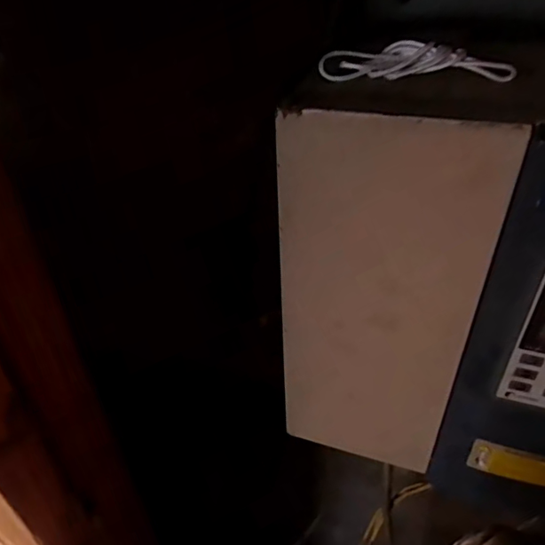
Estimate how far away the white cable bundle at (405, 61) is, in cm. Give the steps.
Endpoints: (318, 64), (511, 64)
Physical size ≈ 13.0 cm
Apparent size = 511 - 318 = 193 px
Focal length ≈ 500 px
Distance = focal length · physical size / apparent size = 500 · 13.0 / 193 = 33.7 cm
